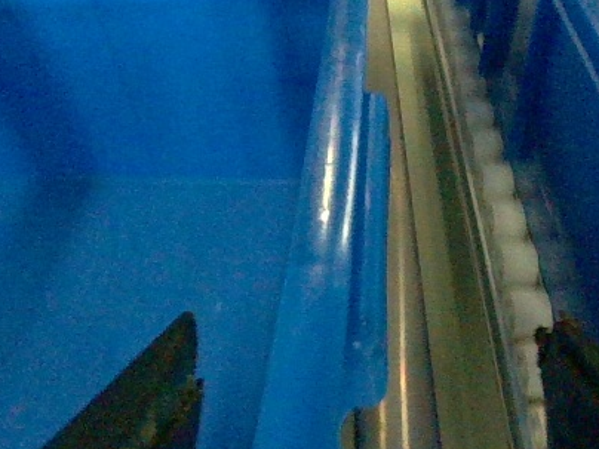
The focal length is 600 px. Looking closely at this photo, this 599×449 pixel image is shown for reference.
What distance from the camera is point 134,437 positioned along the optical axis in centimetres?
7.5

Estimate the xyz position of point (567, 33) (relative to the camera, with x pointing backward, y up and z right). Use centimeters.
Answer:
(-28.0, 9.2, 12.9)

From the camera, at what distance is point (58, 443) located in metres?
0.07

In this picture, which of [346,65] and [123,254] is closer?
[346,65]

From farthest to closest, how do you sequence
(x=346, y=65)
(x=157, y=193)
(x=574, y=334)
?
(x=157, y=193), (x=346, y=65), (x=574, y=334)

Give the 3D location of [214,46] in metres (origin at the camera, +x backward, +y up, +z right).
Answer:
(-0.313, 0.095, -0.045)

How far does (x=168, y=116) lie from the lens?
1.161 ft

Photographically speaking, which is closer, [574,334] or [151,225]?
[574,334]

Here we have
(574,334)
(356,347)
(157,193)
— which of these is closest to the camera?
(574,334)

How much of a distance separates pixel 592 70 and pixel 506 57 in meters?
0.20

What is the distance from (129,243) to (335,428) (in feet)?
0.87

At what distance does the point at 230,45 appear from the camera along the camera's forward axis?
1.023 feet

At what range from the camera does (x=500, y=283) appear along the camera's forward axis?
0.36 m

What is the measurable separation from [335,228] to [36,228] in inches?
11.34

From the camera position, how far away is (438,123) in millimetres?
461

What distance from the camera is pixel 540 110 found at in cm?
36.1

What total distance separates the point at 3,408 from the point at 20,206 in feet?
0.46

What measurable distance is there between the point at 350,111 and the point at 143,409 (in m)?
0.14

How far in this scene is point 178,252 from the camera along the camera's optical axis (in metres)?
0.36

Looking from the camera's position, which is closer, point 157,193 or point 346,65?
point 346,65

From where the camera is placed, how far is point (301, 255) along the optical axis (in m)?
0.16

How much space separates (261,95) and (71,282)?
0.515 feet

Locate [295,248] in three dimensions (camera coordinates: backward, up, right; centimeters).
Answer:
(-16.1, -0.6, -0.1)
